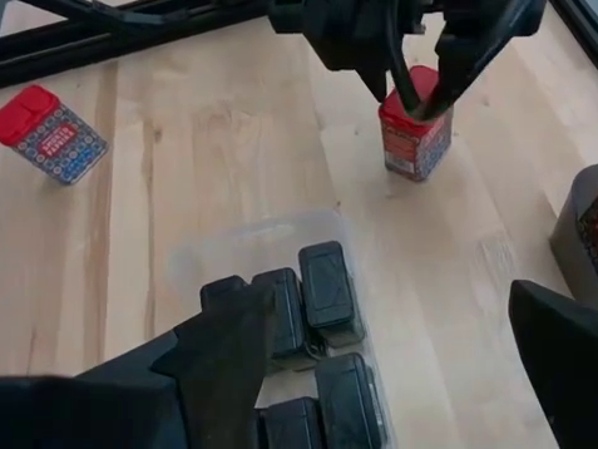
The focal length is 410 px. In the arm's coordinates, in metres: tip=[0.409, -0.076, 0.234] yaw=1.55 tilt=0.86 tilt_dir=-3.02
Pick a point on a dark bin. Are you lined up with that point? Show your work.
Dark bin: at (579, 197)
Where the gripper would land, going straight down: (421, 390)
Error right in the image ≈ 0.125 m
Error up in the image ≈ 0.121 m
Image right, in the arm's axes = (cos(yaw), sin(yaw)) = (cos(1.55), sin(1.55)) = (0.021, 1.000)
Image up, in the arm's axes = (-sin(yaw), cos(yaw)) = (-1.000, 0.021)
Move = error right * image right + error up * image up = 0.125 * (0.021, 1.000) + 0.121 * (-1.000, 0.021) = (-0.118, 0.128) m
New position = tip + move = (0.409, -0.076) + (-0.118, 0.128) = (0.291, 0.052) m
Distance to move = sqrt((-0.118)^2 + 0.128^2) = 0.174 m
Lined up (within 0.02 m)? 0.174 >= 0.02, so no
